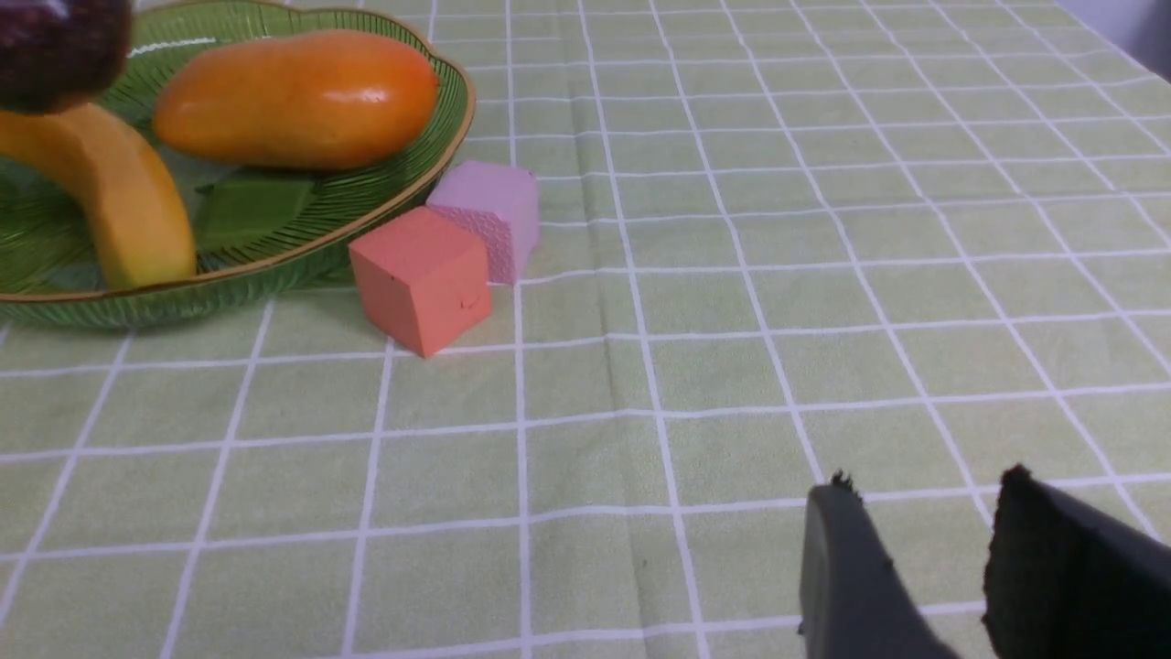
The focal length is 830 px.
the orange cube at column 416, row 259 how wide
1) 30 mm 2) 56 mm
2) 56 mm
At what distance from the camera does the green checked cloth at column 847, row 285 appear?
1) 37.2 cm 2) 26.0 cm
1) 37.2 cm
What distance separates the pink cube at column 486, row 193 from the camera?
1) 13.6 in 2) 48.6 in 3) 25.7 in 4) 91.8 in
1) 13.6 in
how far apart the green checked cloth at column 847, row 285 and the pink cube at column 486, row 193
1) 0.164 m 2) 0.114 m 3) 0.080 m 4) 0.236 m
1) 0.164 m
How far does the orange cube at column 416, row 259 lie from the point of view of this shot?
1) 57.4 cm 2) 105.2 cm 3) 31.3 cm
3) 31.3 cm
